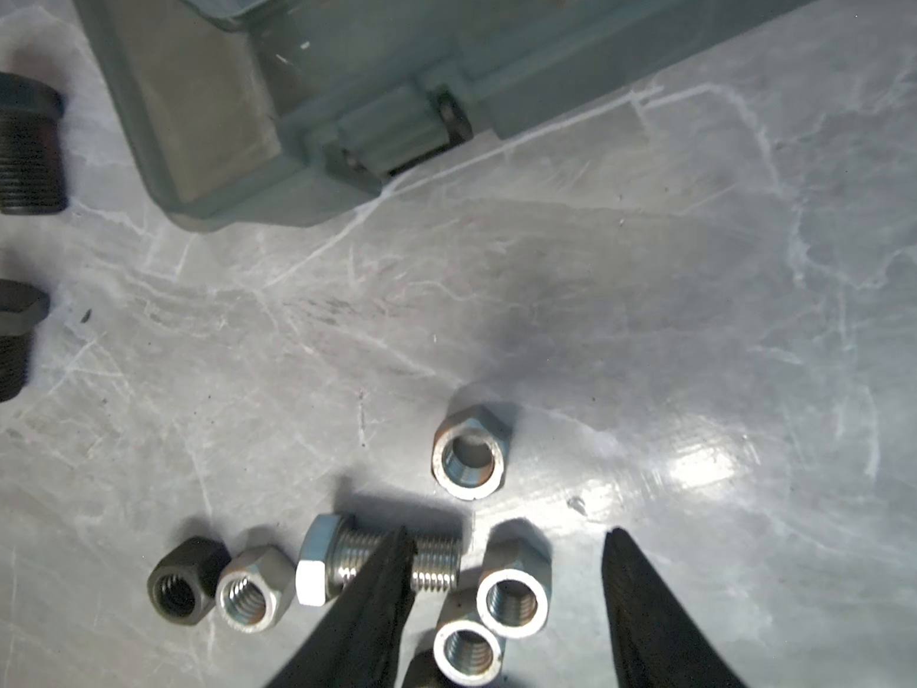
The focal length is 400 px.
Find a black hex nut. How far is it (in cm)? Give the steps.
Position in the image: (186, 573)
Endpoints: (155, 566), (215, 590)
Size in pixels = √((215 − 155)² + (590 − 566)²) = 65 px
True size ≈ 2.3 cm
Depth = focal length × true size / size in pixels = 400 × 2.3 / 65 = 14.2 cm
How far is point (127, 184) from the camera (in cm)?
13.9
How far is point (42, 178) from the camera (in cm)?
13.4
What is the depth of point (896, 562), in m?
0.123
